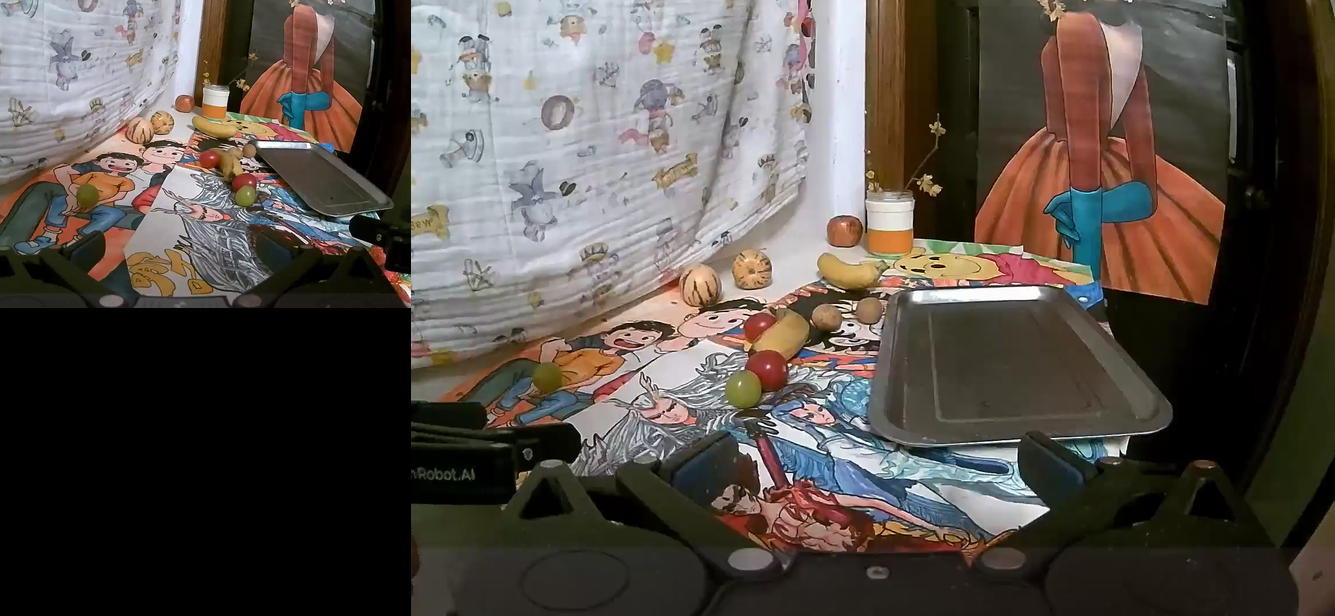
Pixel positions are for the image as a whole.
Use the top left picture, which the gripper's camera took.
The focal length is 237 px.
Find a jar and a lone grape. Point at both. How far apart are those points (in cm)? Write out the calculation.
Jar: pixel (216, 101), depth ≈ 68.9 cm
Lone grape: pixel (87, 194), depth ≈ 23.5 cm
Gap in the image plane ≈ 32.0 cm
Depth gap = 68.9 - 23.5 = 45.4 cm
Total distance = √(gap in the image plane² + depth gap²) = √(32.0² + 45.4²) = 55.5 cm
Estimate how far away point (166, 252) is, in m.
0.187
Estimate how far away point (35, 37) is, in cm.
17.4
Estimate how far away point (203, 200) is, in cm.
28.1
